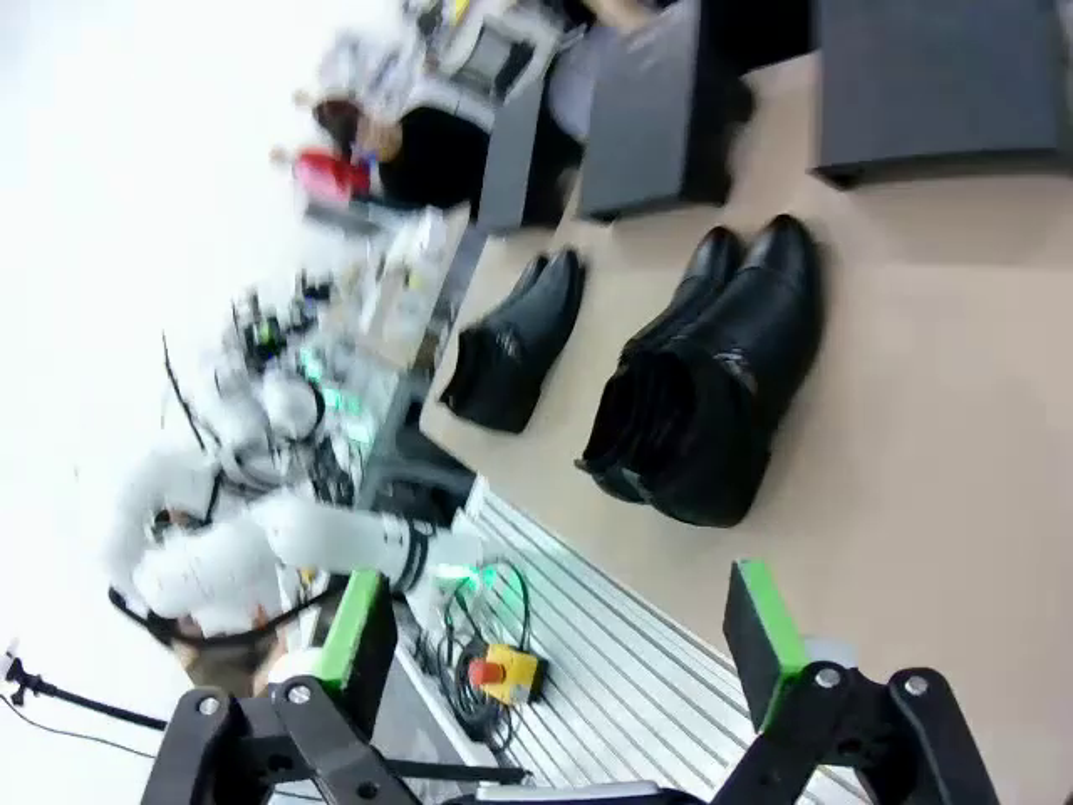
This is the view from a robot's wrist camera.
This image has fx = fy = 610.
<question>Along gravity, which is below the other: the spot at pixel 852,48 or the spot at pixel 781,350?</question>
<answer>The spot at pixel 781,350</answer>
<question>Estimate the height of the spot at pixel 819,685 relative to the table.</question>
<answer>~26.1 centimeters</answer>
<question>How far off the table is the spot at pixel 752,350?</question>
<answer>~5.8 centimeters</answer>
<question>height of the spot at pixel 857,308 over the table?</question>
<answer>~0.0 centimeters</answer>
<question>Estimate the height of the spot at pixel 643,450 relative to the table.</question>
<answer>~9.1 centimeters</answer>
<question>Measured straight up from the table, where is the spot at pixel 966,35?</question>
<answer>~8.4 centimeters</answer>
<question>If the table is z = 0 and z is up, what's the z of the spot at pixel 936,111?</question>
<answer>~7.0 centimeters</answer>
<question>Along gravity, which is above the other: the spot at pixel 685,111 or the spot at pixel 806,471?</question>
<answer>The spot at pixel 685,111</answer>
